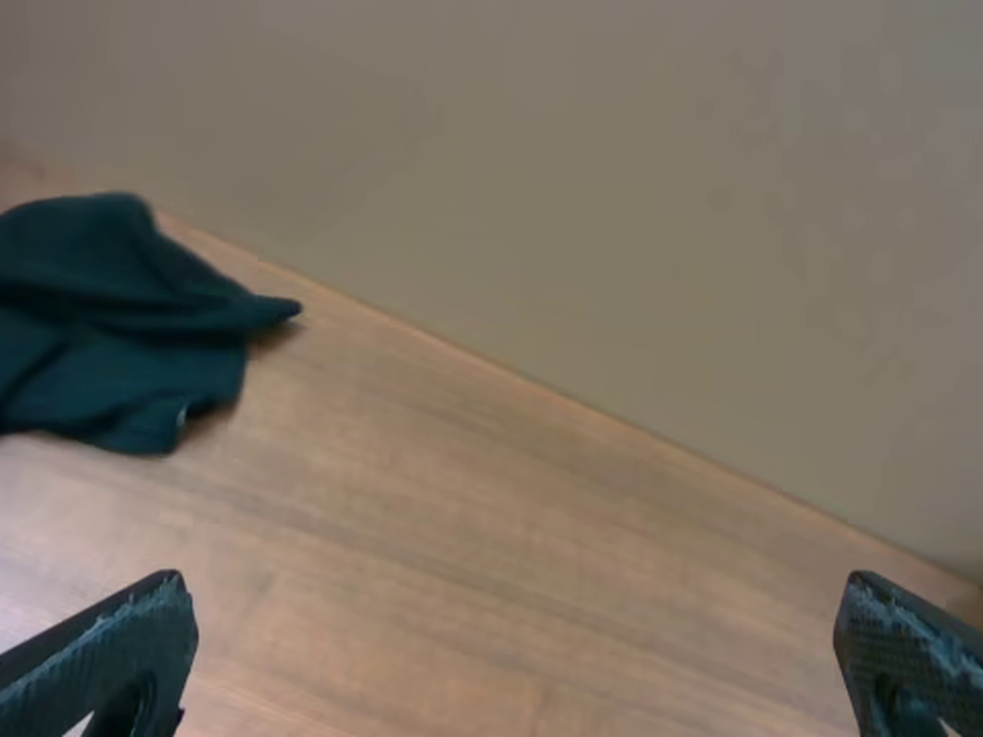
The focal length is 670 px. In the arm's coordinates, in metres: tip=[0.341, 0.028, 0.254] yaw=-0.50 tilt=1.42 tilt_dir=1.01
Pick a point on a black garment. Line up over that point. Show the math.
Black garment: at (54, 324)
Spot straight below the gripper: below the image
Gap right in the image ~ -0.207 m
Gap up in the image ~ 0.275 m
Image right, in the arm's axes = (cos(yaw), sin(yaw)) = (cos(-0.50), sin(-0.50)) = (0.878, -0.479)
Image up, in the arm's axes = (-sin(yaw), cos(yaw)) = (0.479, 0.878)
Move = gap right * image right + gap up * image up = -0.207 * (0.878, -0.479) + 0.275 * (0.479, 0.878) = (-0.050, 0.341) m
Target = tip + move = (0.341, 0.028) + (-0.050, 0.341) = (0.291, 0.369) m
Length of the move = sqrt((-0.050)**2 + 0.341**2) = 0.345 m
Lined up before moving (within 0.02 m)? 0.345 >= 0.02, so no
